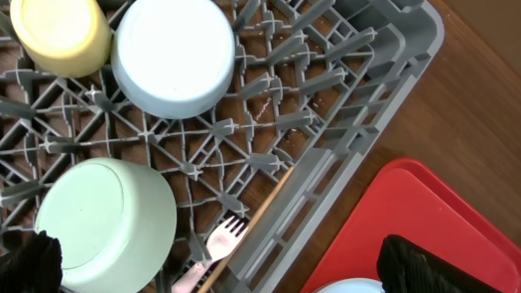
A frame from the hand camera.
<question>In a horizontally flipped print of this photo, which half, right or left, should you tell a friend to check for the yellow cup?</question>
<answer>Right</answer>
<question>Is 'go right' good advice for getting the gripper to the yellow cup, judging by the camera view?</question>
<answer>No</answer>
